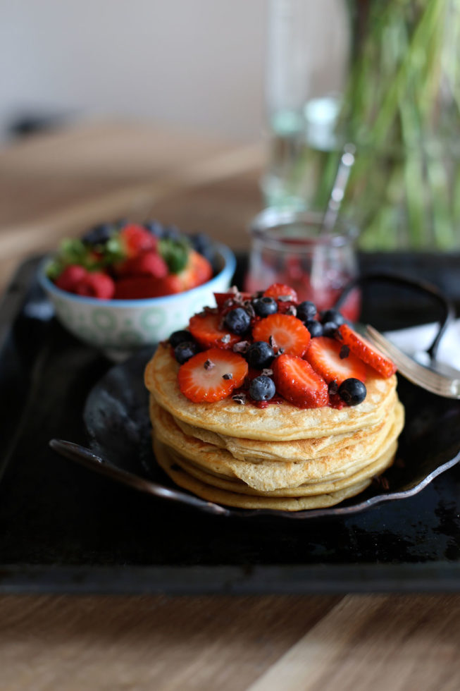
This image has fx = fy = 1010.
> At what distance from the camera does the sliced strawberry located at (211, 375) appear?
A: 12.9 cm
B: 47.6 cm
C: 6.7 cm
D: 24.7 cm
B
> Tell me how long the bowl of berries located at (133, 282) is, end to end.
A: 11.4 cm
B: 20.7 cm
C: 6.2 cm
A
> Hey, how wide's the sliced strawberry located at (211, 375)?
A: 1.6 cm
B: 0.8 cm
C: 6.9 cm
D: 3.4 cm
D
> Out of the pancake located at (279, 469) and the glass jar located at (303, 257), which is closer in?
A: the glass jar
B: the pancake
B
> longest dimension the glass jar located at (303, 257)
A: 14.1 cm
B: 4.3 cm
C: 25.5 cm
D: 7.8 cm
D
> how long is the golden brown pancake located at (272, 443) actually, not in the image
A: 19.1 cm
B: 32.5 cm
C: 6.6 cm
D: 11.2 cm
D
> I need to know which of the golden brown pancake located at (272, 443) and the ceramic bowl located at (134, 314) is farther from the camera.
A: the ceramic bowl
B: the golden brown pancake
A
